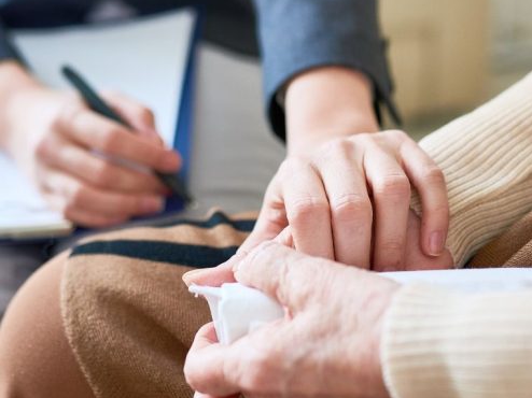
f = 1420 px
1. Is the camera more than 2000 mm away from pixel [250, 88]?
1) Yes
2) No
2) No
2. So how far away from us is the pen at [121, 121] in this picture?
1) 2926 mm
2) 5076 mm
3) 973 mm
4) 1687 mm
3) 973 mm
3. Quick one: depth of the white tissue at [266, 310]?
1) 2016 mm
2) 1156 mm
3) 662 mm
3) 662 mm
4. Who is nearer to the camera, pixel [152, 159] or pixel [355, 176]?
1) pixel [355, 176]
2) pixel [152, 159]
1) pixel [355, 176]
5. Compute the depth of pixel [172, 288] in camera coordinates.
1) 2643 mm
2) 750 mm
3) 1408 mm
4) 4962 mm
2) 750 mm
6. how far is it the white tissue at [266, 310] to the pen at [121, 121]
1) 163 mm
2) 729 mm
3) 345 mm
3) 345 mm
